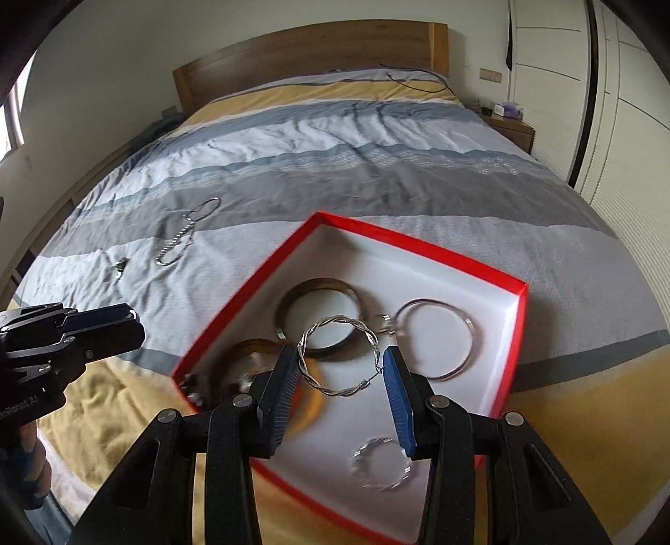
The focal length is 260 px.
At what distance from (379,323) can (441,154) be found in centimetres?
39.2

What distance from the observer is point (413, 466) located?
0.135 m

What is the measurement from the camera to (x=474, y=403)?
0.507 feet

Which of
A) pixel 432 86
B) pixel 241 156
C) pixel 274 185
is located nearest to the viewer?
pixel 274 185

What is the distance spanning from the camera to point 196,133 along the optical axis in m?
0.936

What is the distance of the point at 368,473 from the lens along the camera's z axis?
0.137 m

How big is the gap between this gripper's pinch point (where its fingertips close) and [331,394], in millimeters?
61

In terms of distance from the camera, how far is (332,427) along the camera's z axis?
160 millimetres

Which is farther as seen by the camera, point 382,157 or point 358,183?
point 382,157

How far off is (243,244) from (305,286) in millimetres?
116

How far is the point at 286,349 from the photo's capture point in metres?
0.113

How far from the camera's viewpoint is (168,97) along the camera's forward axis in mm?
1261

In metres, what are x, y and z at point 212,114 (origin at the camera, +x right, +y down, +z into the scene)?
(-0.690, -0.925, 1.041)

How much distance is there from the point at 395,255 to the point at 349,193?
14.2 centimetres

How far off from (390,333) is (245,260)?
174 millimetres

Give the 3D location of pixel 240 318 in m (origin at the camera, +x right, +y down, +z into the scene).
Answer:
(-0.083, 0.028, 0.204)

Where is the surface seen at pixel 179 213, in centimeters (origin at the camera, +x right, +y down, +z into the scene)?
(-28.3, -12.7, 37.5)

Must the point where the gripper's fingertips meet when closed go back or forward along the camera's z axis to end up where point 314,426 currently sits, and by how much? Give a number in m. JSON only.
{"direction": "forward", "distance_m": 0.032}

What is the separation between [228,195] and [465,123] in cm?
72.3

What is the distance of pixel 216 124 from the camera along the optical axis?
0.955m

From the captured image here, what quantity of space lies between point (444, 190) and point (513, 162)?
9.58 inches

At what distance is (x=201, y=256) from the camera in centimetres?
29.0

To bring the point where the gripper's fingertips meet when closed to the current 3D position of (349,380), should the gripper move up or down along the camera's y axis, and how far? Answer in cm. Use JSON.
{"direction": "down", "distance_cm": 3.3}

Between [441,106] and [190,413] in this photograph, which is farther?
[441,106]

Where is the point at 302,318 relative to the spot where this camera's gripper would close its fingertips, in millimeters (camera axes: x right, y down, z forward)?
(-34, -9, 87)

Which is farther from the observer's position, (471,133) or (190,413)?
(471,133)

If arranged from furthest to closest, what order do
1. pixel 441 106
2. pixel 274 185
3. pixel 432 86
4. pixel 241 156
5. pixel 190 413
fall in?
pixel 432 86 > pixel 441 106 > pixel 241 156 > pixel 274 185 > pixel 190 413
